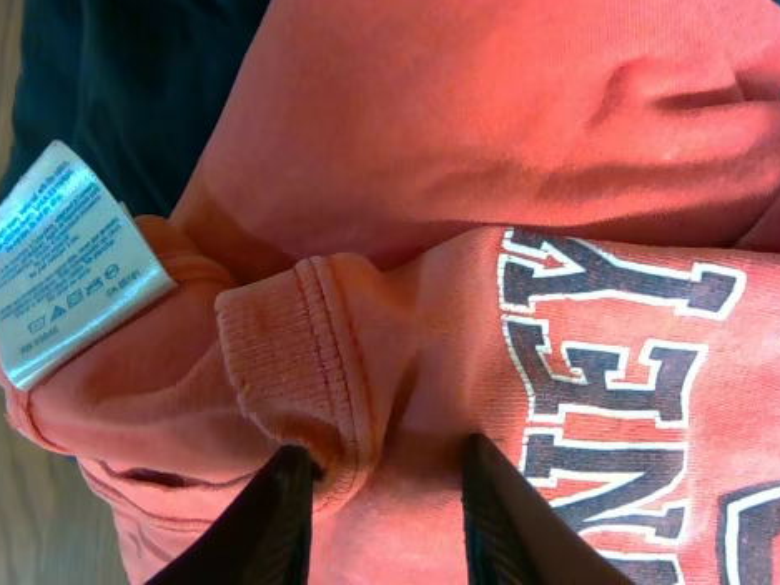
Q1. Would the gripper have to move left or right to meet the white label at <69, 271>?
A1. From what I can see, left.

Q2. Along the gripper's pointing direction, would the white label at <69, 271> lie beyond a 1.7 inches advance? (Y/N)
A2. N

